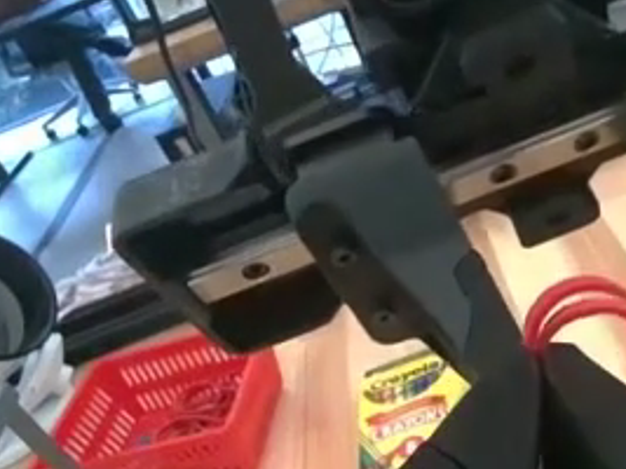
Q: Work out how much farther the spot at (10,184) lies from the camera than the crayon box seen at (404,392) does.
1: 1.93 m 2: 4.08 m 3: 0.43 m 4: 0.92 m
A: 2
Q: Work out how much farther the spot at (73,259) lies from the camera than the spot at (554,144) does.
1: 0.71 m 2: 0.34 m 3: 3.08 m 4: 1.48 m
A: 3
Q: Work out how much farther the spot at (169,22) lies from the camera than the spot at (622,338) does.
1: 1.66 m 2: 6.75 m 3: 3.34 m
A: 1
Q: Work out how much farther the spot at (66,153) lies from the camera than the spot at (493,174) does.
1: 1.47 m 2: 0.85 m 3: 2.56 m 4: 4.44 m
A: 4
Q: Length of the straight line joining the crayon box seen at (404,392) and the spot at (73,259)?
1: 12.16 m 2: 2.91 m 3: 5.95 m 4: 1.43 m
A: 2
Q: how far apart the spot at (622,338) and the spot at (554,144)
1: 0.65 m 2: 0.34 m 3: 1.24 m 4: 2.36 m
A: 2
